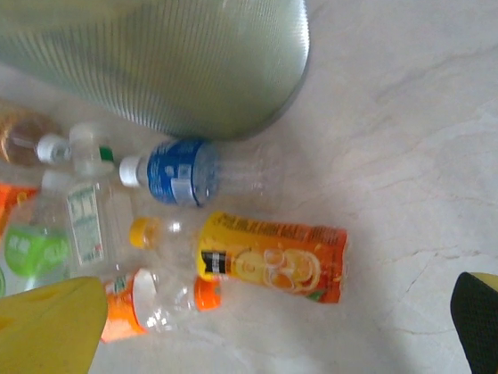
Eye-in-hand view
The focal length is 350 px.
**does the gripper's pointing line pass within 1.9 inches of the blue-labelled bottle at [183, 173]
A. Yes
B. No**
B

**What is the distance that the fingertips are from the orange-labelled bottle at [273, 262]?
A. 4 inches
B. 8 inches
C. 2 inches
D. 17 inches**
B

**how far in front of the tool tip is the blue-labelled bottle at [183, 173], along the approach
A. 26 inches
B. 5 inches
C. 8 inches
D. 14 inches**
C

**Compute the lateral displacement of the green-labelled bottle at [32, 248] from the center of the fingertips.
A. left: 10 inches
B. right: 10 inches**
A

**How deep is the green-labelled bottle at [32, 248] relative to the fingertips, in the gripper's pointing direction?
A. 8 inches
B. 5 inches**
A

